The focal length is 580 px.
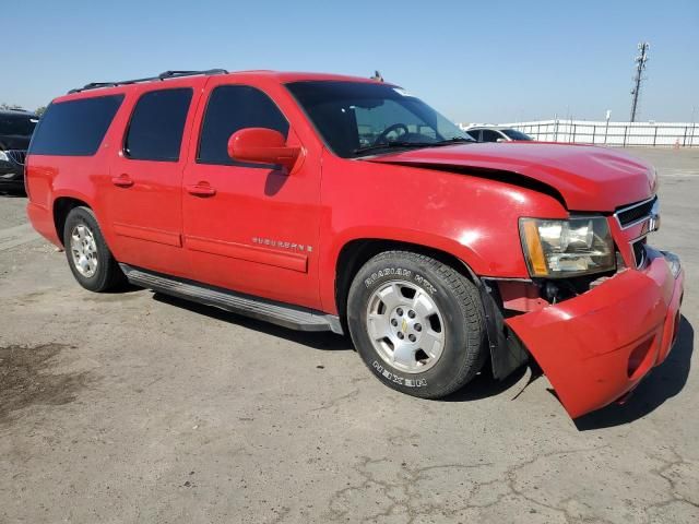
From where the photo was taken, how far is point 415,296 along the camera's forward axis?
307 centimetres

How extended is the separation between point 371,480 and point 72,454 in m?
1.43

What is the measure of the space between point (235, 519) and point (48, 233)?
4460mm

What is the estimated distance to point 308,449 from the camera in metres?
2.75

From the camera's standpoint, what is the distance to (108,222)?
15.8 ft

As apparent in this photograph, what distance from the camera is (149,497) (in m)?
2.42

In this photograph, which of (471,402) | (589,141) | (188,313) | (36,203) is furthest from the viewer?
(589,141)

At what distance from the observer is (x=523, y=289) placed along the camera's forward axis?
280 cm

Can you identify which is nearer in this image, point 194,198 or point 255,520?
point 255,520

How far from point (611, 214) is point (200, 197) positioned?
8.40 feet

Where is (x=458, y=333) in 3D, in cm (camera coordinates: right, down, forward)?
(55, 36, 292)

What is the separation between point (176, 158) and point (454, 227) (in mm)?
2282

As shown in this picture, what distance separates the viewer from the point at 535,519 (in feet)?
7.29

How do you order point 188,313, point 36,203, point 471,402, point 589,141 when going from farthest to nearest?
1. point 589,141
2. point 36,203
3. point 188,313
4. point 471,402

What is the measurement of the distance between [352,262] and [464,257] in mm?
807

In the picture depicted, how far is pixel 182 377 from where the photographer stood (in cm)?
359

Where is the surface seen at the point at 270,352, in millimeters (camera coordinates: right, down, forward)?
(-540, 615, 3949)

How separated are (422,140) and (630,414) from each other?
211 cm

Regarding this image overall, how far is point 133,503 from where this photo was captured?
238 cm

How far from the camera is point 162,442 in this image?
111 inches

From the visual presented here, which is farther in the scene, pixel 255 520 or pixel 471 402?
pixel 471 402

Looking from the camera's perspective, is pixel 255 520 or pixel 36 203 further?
pixel 36 203

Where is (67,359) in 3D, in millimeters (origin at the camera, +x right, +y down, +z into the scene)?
(-1892, 655, 3881)
